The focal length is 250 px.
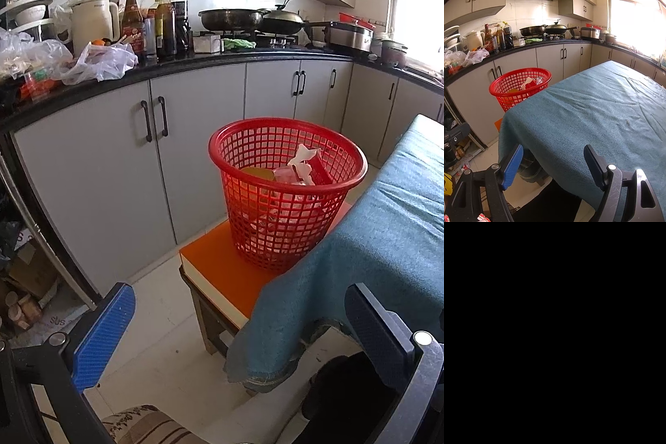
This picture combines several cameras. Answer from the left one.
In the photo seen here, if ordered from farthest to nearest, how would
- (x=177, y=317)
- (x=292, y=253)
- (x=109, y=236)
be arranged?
(x=177, y=317)
(x=109, y=236)
(x=292, y=253)

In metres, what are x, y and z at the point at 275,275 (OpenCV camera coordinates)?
(0.079, 0.081, 0.363)

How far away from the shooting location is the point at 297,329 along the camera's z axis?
220 millimetres

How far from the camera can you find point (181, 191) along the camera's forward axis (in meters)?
0.905

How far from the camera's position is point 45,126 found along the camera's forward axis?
448mm

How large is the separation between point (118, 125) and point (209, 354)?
2.538ft

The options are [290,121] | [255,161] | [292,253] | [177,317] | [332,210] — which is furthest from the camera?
[177,317]

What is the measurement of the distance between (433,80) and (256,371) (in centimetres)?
201.9

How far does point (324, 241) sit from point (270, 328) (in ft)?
0.331

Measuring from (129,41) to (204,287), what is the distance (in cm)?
63.9

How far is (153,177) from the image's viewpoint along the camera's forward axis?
30.74 inches

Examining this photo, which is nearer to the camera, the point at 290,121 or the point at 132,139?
the point at 290,121

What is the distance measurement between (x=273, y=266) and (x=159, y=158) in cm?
55.0

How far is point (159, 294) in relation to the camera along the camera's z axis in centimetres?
95.3

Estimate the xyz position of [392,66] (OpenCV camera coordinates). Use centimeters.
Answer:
(121.7, -112.1, 122.9)

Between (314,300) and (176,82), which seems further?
(176,82)

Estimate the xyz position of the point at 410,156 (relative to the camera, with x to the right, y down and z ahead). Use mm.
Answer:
(298, -103, 304)

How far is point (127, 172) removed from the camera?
699 mm

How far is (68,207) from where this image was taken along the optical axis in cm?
60.7

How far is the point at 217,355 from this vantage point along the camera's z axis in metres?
0.781

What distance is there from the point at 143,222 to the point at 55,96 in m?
0.522

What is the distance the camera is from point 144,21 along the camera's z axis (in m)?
0.580

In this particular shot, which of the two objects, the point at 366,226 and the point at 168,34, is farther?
the point at 168,34
